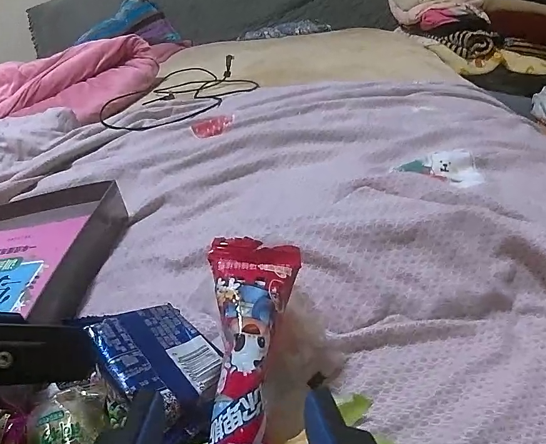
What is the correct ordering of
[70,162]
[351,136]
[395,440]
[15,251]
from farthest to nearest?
1. [70,162]
2. [351,136]
3. [15,251]
4. [395,440]

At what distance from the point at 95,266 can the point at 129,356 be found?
0.147 m

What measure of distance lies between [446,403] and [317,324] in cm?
7.1

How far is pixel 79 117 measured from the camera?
0.685 m

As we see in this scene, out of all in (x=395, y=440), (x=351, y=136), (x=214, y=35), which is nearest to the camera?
(x=395, y=440)

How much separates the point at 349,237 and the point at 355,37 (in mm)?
1376

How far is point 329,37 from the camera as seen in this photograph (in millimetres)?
1421

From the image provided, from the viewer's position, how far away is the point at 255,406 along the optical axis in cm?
11.5

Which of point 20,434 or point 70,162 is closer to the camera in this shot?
point 20,434

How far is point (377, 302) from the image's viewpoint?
197 mm

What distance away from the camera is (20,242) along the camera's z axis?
31.9 cm

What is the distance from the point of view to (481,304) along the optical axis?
0.634ft

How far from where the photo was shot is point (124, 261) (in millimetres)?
267

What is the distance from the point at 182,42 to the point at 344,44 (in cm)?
109.2

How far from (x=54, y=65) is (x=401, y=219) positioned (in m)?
1.057

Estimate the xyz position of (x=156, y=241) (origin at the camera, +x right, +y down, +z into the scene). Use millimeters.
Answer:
(-88, 14, 283)

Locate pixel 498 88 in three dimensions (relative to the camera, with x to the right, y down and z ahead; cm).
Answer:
(88.3, -56.7, 126.7)

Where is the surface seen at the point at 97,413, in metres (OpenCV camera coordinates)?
(-0.080, 0.085, 0.146)

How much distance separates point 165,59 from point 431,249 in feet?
5.626

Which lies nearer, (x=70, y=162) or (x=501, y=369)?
(x=501, y=369)

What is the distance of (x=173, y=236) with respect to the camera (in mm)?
282

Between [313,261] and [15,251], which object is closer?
[313,261]

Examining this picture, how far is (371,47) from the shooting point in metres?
1.078
